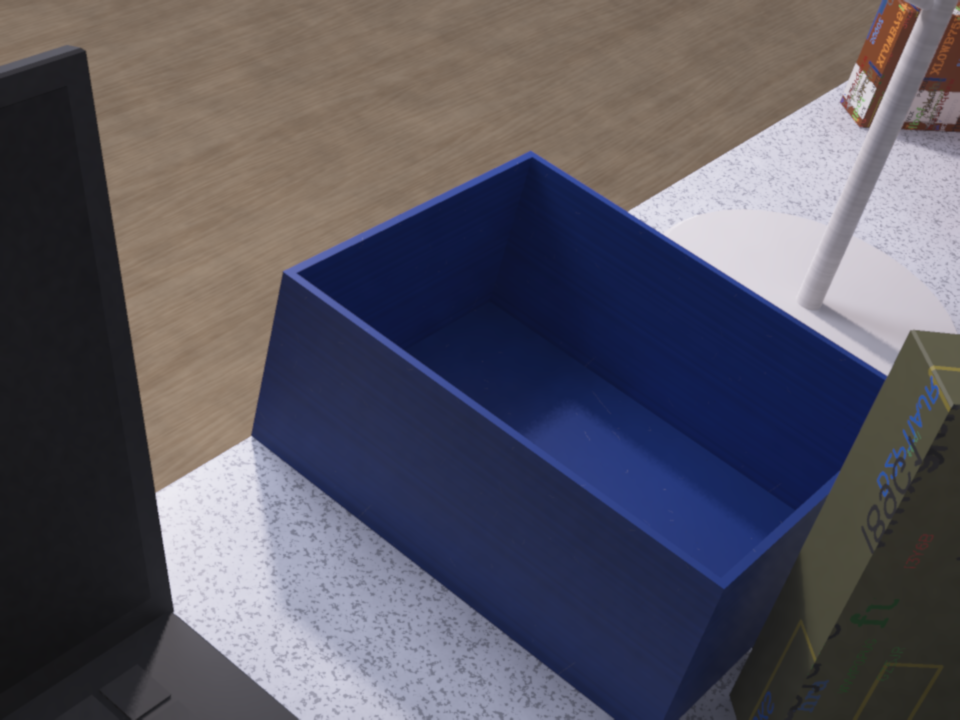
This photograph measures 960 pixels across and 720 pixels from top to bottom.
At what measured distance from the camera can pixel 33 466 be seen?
0.50 m

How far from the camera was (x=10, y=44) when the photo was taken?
217.8cm

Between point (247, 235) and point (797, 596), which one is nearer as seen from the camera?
point (797, 596)

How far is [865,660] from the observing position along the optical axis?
548 millimetres

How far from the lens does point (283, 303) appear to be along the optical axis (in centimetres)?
61.3

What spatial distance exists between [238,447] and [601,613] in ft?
0.54

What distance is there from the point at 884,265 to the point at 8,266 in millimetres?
492

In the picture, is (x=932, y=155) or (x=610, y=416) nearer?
(x=610, y=416)

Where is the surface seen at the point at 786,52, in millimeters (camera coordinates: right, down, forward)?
(490, -492, 2687)

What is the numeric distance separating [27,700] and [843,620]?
0.26 meters

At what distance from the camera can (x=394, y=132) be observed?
2228mm

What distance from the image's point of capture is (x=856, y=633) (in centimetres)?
53.8

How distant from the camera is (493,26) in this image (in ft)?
8.29

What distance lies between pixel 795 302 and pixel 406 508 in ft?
0.86

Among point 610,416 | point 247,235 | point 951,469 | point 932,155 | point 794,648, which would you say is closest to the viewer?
point 951,469

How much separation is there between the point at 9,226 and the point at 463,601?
0.23 m

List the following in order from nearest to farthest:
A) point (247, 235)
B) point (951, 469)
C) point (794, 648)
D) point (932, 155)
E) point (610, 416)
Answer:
point (951, 469) → point (794, 648) → point (610, 416) → point (932, 155) → point (247, 235)

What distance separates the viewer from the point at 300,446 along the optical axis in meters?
0.64

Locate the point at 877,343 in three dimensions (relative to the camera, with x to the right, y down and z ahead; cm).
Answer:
(18.5, -0.8, 78.1)

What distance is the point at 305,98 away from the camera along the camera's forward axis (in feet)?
7.36

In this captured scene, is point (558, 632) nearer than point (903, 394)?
No

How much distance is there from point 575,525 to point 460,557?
2.37 inches

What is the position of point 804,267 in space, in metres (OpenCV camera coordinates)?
(0.158, -0.045, 0.818)
